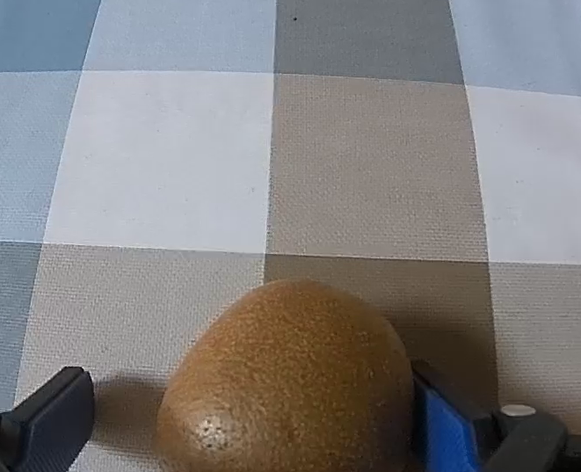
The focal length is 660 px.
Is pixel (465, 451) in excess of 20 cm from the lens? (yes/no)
no

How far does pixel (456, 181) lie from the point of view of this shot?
approx. 19.7 cm

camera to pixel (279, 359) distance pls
approx. 11.9 cm

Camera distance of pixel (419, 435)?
approx. 13.3 cm

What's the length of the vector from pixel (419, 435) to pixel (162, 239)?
approx. 9.2 cm

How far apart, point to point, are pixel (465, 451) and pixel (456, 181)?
approx. 10.7 cm

